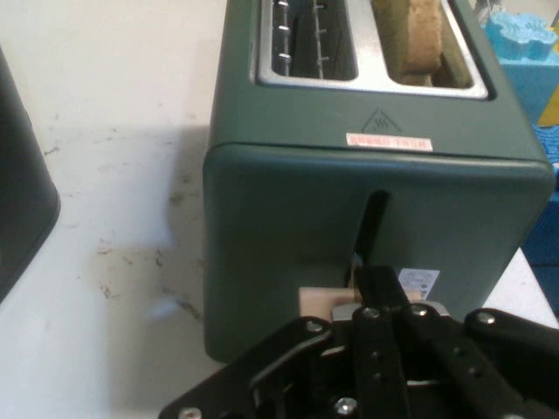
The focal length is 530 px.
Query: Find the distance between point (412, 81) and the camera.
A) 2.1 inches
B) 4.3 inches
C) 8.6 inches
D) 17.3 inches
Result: C
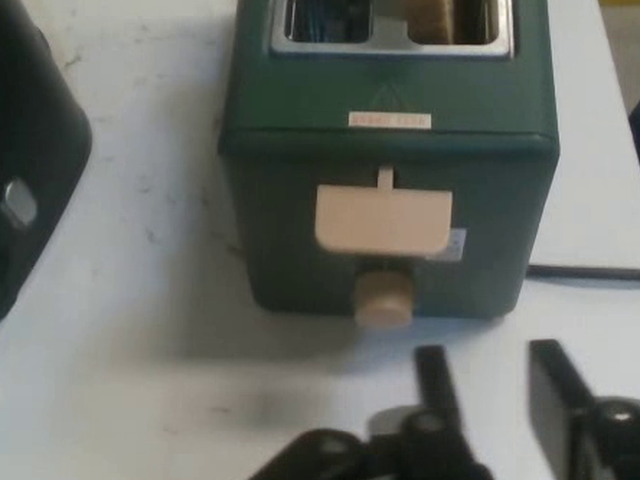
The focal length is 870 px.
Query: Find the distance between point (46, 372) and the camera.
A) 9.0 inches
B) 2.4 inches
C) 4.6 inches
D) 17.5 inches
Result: D
